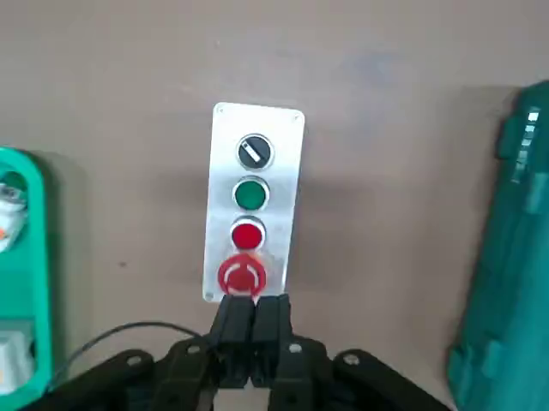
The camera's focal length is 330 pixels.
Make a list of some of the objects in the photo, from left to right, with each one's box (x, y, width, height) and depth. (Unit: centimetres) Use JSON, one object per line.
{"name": "teal plastic case", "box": [0, 148, 53, 263], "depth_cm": 35.8}
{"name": "teal plastic case", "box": [448, 81, 101, 330], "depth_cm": 29.9}

